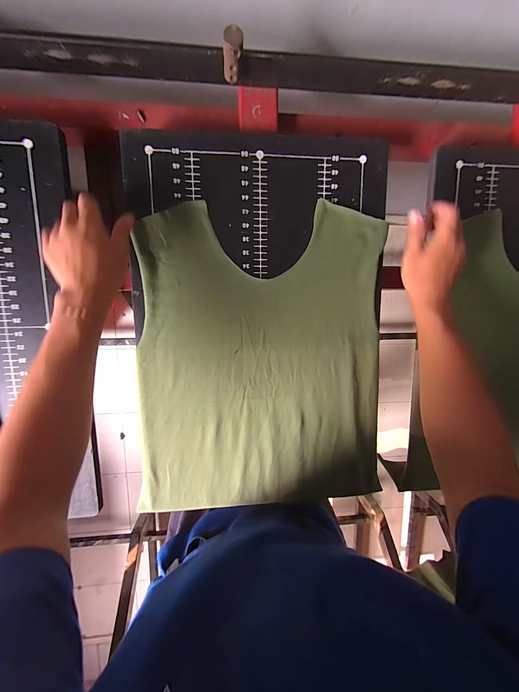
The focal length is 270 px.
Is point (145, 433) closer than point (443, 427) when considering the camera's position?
No

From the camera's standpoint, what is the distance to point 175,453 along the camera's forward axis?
18.13 inches

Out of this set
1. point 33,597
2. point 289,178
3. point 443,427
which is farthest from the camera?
point 289,178

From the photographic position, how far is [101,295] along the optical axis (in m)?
0.327

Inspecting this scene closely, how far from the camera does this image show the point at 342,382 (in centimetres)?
46.6

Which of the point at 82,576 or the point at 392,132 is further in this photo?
the point at 82,576

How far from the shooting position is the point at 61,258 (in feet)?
1.042

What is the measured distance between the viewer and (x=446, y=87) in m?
0.413

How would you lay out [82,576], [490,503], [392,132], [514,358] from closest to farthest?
[490,503]
[392,132]
[514,358]
[82,576]

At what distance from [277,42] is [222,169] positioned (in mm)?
244

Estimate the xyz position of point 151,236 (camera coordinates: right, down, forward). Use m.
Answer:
(-0.160, -0.162, 0.404)

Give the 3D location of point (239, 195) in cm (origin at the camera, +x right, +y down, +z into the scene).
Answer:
(-3.0, -22.6, 41.1)

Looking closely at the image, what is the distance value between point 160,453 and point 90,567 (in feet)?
5.809

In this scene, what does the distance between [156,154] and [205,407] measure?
386mm

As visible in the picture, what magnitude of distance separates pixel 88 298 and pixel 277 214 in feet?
0.946

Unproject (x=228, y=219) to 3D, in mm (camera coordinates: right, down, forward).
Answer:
(-47, -191, 412)

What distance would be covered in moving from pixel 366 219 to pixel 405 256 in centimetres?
9.0

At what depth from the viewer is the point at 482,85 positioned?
1.369 ft

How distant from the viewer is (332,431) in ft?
1.566

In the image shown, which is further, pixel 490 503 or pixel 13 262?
pixel 13 262

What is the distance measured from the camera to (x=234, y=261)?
0.423 meters

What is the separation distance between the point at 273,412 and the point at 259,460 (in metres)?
0.089

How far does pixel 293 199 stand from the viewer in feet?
1.373
